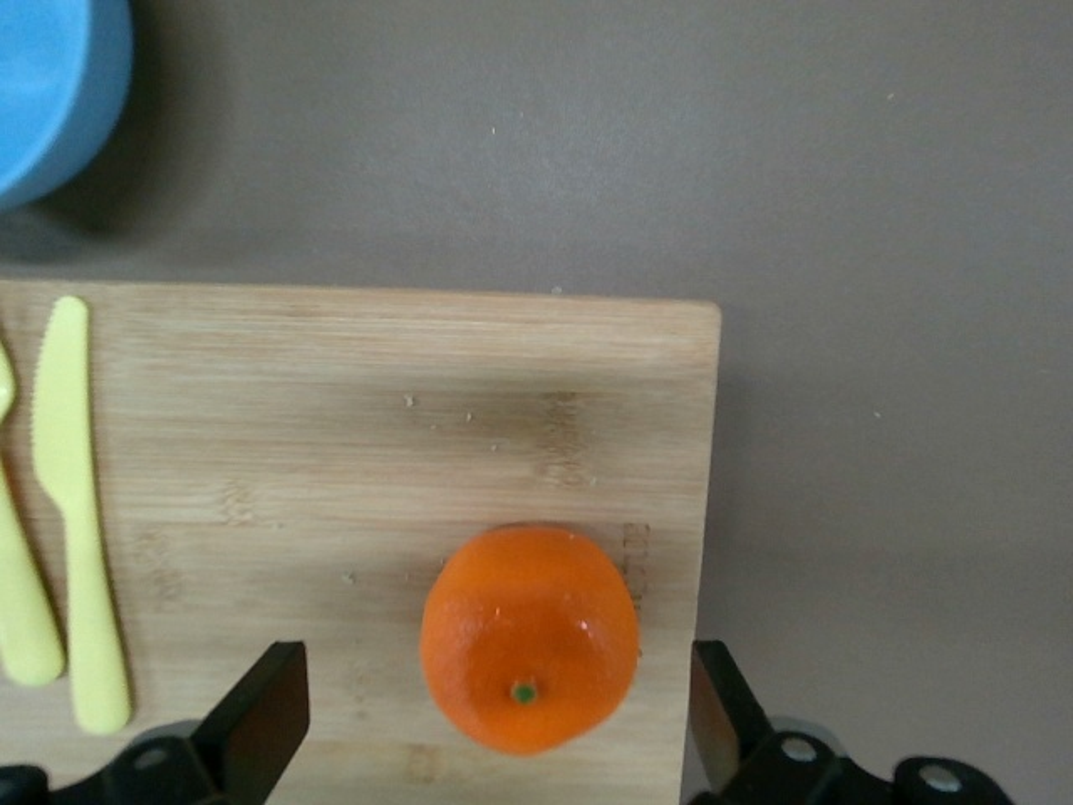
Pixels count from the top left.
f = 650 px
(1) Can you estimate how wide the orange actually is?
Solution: About 7.2cm
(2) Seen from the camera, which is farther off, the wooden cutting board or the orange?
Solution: The wooden cutting board
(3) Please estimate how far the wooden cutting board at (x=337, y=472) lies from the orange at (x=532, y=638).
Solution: About 9.9cm
